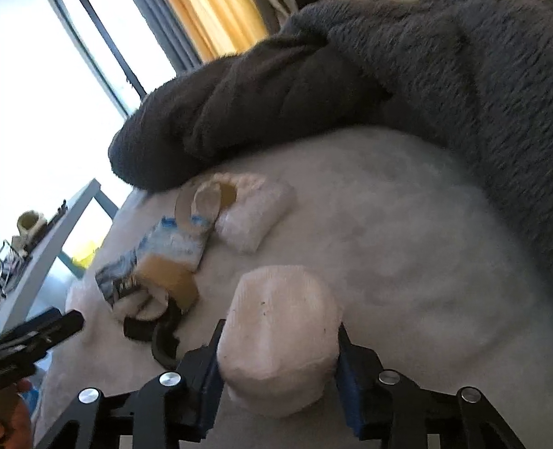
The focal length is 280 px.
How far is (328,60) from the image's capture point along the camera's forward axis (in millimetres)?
254

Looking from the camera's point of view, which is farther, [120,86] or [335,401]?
[120,86]

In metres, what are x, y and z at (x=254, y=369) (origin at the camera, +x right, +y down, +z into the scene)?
(-0.007, 0.044, 0.078)

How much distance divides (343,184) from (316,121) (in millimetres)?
100

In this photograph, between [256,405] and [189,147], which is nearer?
[256,405]

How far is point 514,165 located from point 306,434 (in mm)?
148

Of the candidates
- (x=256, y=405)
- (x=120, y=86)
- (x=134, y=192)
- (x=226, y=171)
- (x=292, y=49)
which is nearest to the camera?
(x=256, y=405)

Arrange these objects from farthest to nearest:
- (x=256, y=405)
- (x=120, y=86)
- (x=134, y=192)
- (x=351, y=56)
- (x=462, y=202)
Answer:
(x=120, y=86), (x=134, y=192), (x=351, y=56), (x=462, y=202), (x=256, y=405)

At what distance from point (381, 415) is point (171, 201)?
12.82 inches

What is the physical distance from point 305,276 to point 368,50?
0.186 metres

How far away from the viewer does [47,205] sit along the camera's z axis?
1113 mm

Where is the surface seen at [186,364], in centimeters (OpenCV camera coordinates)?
(-3.0, 4.5, 8.2)

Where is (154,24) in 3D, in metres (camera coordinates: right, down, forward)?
(-0.783, -1.321, 1.372)

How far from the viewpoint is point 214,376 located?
79 millimetres

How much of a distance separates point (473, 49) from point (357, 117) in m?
0.170

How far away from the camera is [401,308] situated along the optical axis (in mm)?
120

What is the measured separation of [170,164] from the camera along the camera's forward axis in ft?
1.104

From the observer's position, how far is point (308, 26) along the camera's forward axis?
0.860 feet

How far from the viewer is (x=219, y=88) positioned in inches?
10.94

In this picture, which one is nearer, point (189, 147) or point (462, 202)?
point (462, 202)

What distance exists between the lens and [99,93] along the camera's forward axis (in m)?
1.715

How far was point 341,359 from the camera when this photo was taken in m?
0.086

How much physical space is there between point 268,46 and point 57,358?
40.4 cm
